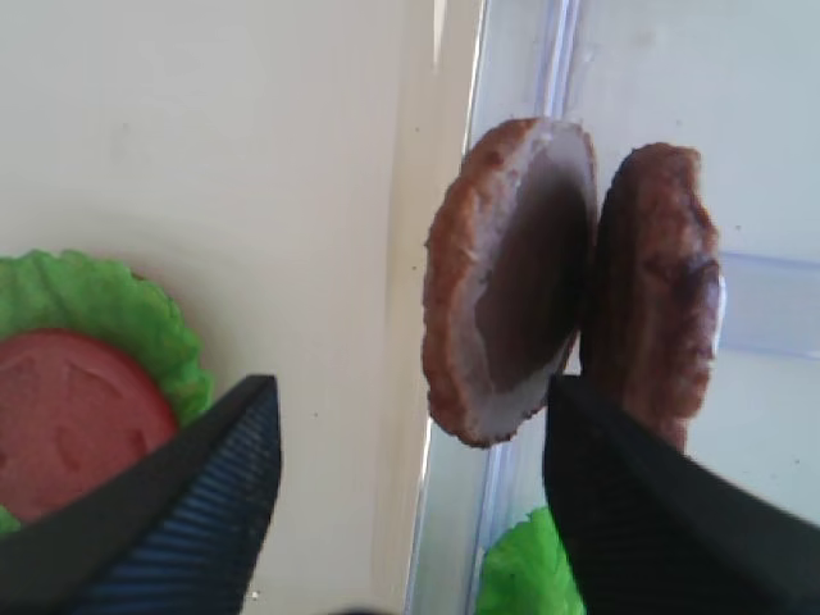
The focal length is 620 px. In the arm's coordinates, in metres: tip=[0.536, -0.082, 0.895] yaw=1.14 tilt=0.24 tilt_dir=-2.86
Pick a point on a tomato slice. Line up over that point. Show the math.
Tomato slice: at (83, 413)
Going straight down, the gripper lands at: (429, 369)
Offset right in the picture ≈ -0.129 m
Offset up in the picture ≈ -0.041 m
Picture right, in the arm's axes = (cos(yaw), sin(yaw)) = (cos(1.14), sin(1.14)) = (0.418, 0.909)
Picture up, in the arm's axes = (-sin(yaw), cos(yaw)) = (-0.909, 0.418)
Move = offset right × picture right + offset up × picture up = -0.129 × (0.418, 0.909) + (-0.041) × (-0.909, 0.418) = (-0.017, -0.134) m
Target = tip + move = (0.536, -0.082) + (-0.017, -0.134) = (0.519, -0.216) m
Length of the move = √((-0.017)² + (-0.134)²) = 0.135 m
Lined up already (within 0.02 m)? 0.135 ≥ 0.02, so no
